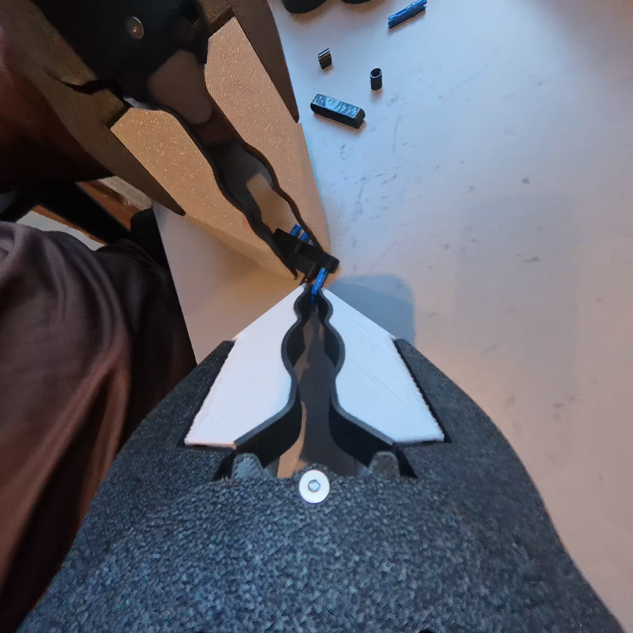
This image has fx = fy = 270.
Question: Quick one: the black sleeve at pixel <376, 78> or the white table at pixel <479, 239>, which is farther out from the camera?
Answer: black sleeve

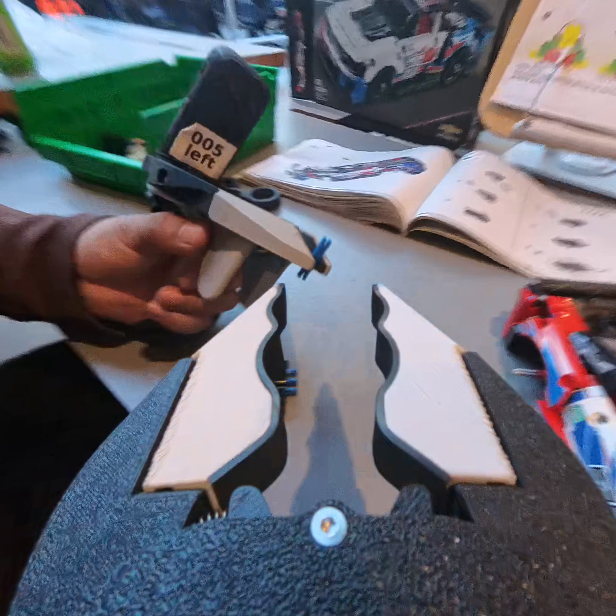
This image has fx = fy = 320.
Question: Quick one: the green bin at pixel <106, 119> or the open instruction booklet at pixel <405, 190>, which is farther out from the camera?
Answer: green bin

